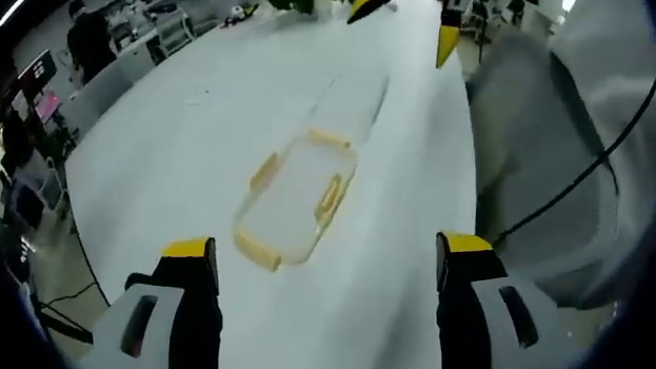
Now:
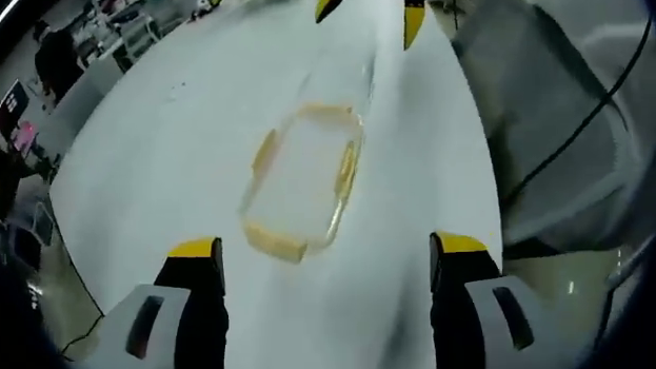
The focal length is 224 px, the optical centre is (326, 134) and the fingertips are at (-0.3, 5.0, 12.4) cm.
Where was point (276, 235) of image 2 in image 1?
[258, 245]
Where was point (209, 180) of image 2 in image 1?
[213, 187]
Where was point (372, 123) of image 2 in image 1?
[367, 158]
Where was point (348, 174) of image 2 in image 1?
[330, 205]
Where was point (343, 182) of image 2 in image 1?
[324, 212]
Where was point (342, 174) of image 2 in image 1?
[323, 205]
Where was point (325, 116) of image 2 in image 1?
[326, 145]
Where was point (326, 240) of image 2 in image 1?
[301, 258]
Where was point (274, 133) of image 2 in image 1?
[275, 155]
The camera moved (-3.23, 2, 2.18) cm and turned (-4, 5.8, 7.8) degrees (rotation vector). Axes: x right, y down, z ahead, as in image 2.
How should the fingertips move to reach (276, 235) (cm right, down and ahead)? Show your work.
Match in image 1: (258, 245)
Lens distortion: too large to triangulate
Estimated depth ≈ 21.0 cm
Right of the camera ≈ -5.2 cm
Down from the camera ≈ 10.4 cm
Offset = (right, down, depth) − fingertips = (-5.2, 10.4, 21.0) − (-0.3, 5.0, 12.4) = (-4.9, 5.4, 8.6) cm
Between the fingers? no
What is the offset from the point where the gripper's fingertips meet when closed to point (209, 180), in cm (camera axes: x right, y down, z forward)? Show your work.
Match in image 1: (213, 187)
Lens distortion: noticeable, but triangulation still works here
Without the rotation = (213, 187) rotated by (4, -5.8, -7.8) degrees = (193, 190)
Disparity in x = 193 − 209 = -16 px
Pixels from centre = 193 − 326 = -133 px
Depth = (focal length × move right − pixels from centre × move ahead) ÷ disparity = (224 × (-3.23) − (-133) × 2.18) ÷ (-16) = (-723.52 − (-289.94)) ÷ (-16) = -433.58 ÷ (-16) = 27.1 cm
Right of the camera ≈ -16.1 cm
Down from the camera ≈ 6.3 cm
Offset = (right, down, depth) − fingertips = (-16.1, 6.3, 27.1) − (-0.3, 5.0, 12.4) = (-15.8, 1.3, 14.7) cm
Between the fingers? no
